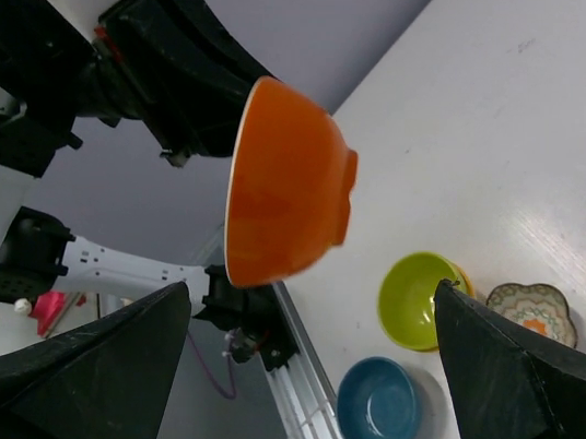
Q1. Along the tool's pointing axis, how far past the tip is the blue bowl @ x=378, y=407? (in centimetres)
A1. 10 cm

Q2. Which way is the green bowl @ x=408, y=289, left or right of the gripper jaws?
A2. Right

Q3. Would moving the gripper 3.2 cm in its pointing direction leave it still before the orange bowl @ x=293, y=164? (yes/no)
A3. Yes

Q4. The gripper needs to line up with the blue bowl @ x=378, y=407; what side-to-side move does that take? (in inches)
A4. Right by 3 in

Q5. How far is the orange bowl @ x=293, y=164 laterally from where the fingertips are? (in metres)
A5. Left by 0.01 m

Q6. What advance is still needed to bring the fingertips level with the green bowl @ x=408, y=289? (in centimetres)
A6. 21 cm

